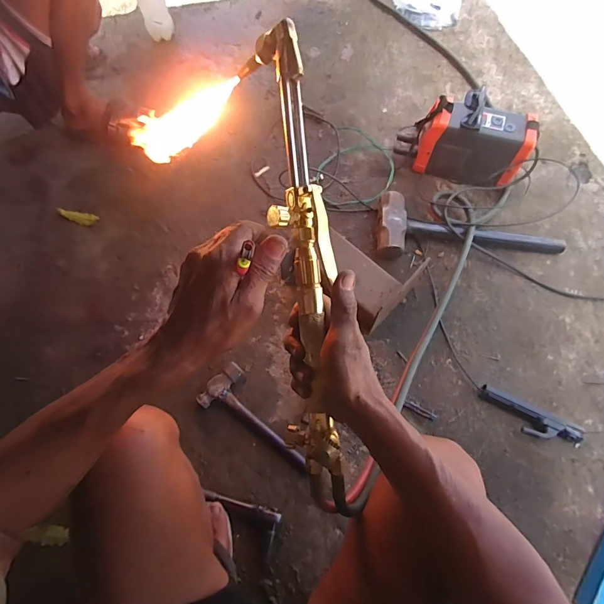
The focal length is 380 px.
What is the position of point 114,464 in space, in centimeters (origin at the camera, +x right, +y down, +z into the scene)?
(-18.5, 16.0, 37.2)

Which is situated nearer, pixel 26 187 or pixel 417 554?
pixel 417 554

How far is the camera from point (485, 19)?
1.25 metres

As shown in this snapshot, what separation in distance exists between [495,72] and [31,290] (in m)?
1.40

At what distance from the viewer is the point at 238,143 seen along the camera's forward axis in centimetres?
104.5

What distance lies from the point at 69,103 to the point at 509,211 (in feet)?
3.80

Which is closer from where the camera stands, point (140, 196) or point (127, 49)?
point (140, 196)

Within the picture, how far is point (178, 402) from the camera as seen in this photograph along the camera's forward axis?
2.521ft

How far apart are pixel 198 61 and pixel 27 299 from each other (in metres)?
0.90

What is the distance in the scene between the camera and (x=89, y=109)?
1.01 metres

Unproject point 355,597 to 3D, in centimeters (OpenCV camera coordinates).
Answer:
(5.6, 30.7, 39.2)

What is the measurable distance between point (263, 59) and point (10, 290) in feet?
2.71

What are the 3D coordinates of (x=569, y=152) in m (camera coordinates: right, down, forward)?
(0.723, -0.403, 1.018)

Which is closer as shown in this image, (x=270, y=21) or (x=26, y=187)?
(x=26, y=187)

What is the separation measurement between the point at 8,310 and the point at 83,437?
0.69 m

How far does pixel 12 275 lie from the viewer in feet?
2.92

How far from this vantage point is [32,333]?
81.8cm

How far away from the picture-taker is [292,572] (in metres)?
0.63

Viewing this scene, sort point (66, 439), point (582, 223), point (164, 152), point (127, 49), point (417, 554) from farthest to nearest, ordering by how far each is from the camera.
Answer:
point (127, 49) > point (582, 223) > point (164, 152) > point (417, 554) > point (66, 439)

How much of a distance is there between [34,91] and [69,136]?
0.16m

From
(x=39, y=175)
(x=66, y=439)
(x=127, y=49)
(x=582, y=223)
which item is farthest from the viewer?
(x=127, y=49)

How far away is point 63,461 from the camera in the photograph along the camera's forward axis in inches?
12.44

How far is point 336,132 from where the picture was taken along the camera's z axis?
1.02 meters
